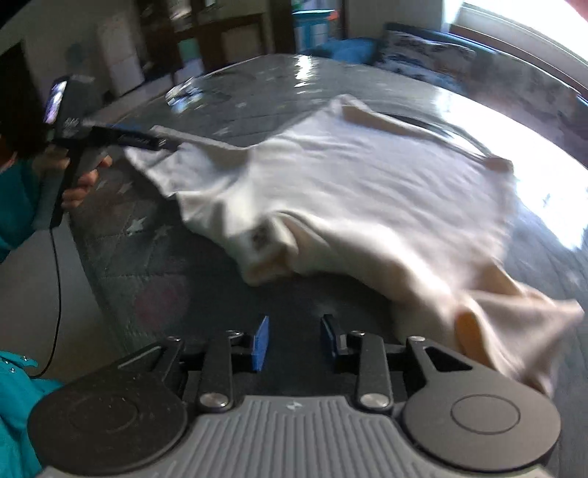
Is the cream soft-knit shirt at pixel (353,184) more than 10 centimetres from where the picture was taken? yes
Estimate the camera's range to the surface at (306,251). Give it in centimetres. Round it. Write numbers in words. nineteen centimetres
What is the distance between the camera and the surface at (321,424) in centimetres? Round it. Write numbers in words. five centimetres
